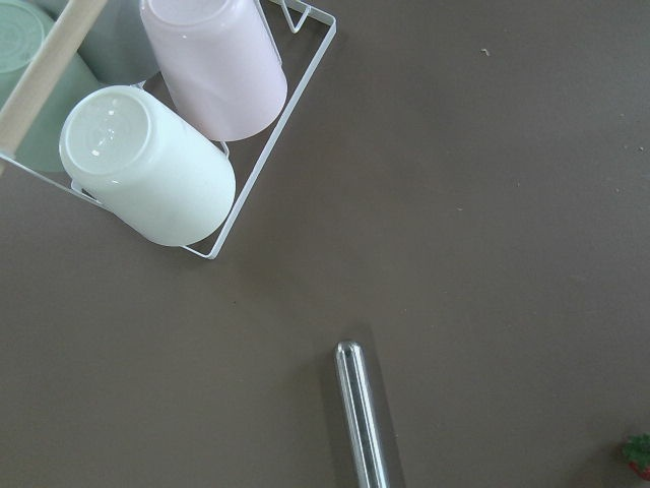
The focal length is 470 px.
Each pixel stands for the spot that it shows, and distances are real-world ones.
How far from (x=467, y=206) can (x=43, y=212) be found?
1.149 feet

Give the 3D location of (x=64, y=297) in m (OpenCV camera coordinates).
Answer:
(-0.212, 0.041, 0.383)

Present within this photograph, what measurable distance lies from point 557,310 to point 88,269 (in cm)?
37.4

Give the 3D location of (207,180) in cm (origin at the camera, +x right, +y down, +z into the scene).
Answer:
(-6.6, -3.7, 26.7)

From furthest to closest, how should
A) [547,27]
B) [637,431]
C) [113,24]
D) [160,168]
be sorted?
[547,27]
[637,431]
[113,24]
[160,168]

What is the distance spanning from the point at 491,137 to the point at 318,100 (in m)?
0.146

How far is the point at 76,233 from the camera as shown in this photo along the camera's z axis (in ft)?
1.279

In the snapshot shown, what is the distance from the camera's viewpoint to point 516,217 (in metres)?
0.378

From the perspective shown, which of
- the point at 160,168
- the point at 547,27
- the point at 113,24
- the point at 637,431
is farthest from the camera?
the point at 547,27

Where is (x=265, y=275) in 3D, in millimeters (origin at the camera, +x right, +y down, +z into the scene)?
(-48, 23, 379)

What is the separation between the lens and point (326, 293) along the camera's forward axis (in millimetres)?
375

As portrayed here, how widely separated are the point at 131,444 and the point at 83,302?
0.118m

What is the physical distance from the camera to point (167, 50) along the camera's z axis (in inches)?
9.62

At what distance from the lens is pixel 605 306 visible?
36.5 centimetres

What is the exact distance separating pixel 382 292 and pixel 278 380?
4.18 inches

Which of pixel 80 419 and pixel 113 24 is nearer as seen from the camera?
pixel 113 24

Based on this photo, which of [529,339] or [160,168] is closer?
[160,168]

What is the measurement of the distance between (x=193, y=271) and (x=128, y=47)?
0.170 meters

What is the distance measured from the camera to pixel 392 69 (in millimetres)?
400

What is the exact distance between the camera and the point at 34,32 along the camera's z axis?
24.3cm

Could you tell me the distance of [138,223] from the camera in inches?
10.35

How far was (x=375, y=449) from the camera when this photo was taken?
343 mm

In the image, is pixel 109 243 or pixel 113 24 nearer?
pixel 113 24
